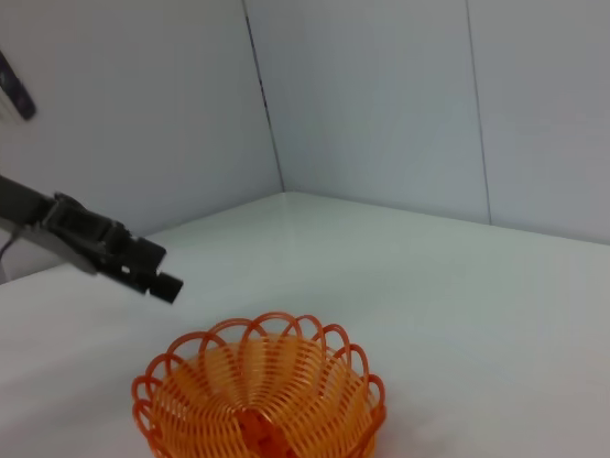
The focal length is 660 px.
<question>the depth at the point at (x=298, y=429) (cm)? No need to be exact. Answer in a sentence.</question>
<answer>In this image, the depth of the point at (x=298, y=429) is roughly 34cm.</answer>
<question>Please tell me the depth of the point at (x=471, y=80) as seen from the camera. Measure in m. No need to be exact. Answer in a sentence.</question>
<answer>Looking through the camera, the point at (x=471, y=80) is about 0.59m away.</answer>
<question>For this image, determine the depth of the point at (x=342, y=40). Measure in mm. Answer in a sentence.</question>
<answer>The distance from the camera to the point at (x=342, y=40) is 736mm.</answer>
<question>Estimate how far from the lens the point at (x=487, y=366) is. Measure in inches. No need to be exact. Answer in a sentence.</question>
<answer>In camera coordinates, the point at (x=487, y=366) has a depth of 16in.</answer>
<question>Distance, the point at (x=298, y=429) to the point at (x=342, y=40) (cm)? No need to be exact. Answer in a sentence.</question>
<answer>The direct distance between the point at (x=298, y=429) and the point at (x=342, y=40) works out to 50cm.</answer>
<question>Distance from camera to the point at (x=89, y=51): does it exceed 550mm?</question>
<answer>Yes</answer>
